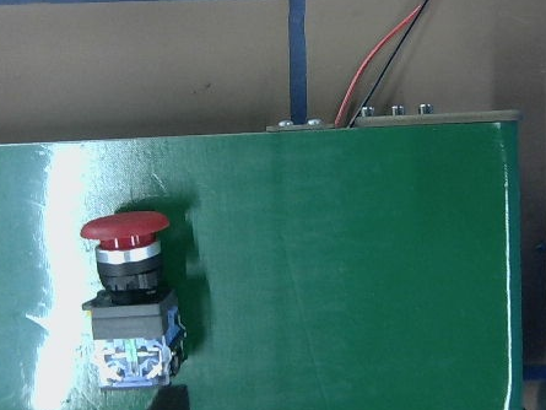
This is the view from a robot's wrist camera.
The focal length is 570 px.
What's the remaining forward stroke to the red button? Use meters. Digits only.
0.113
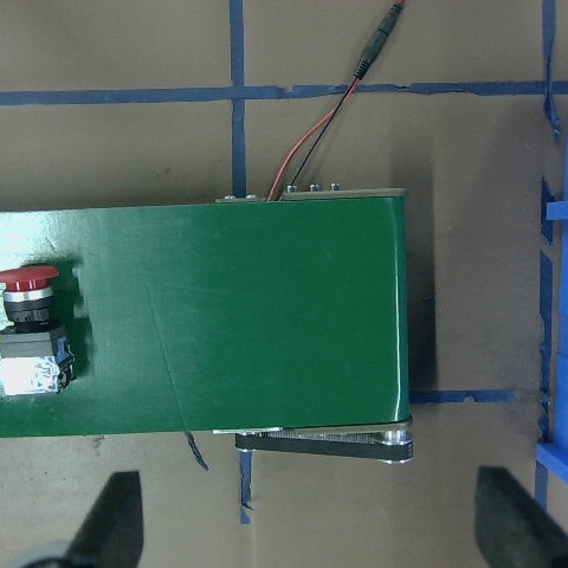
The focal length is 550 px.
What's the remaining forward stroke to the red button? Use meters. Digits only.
0.192
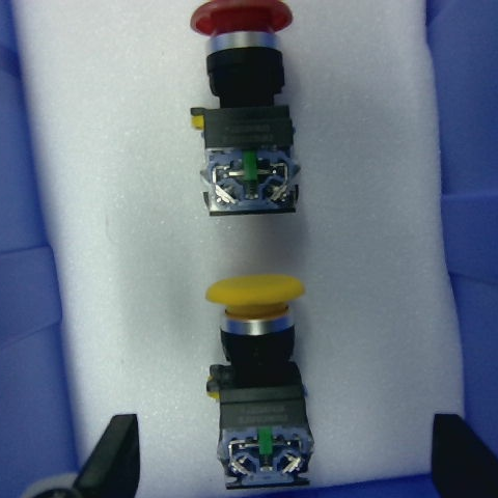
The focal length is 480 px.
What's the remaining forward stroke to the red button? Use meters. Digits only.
0.028
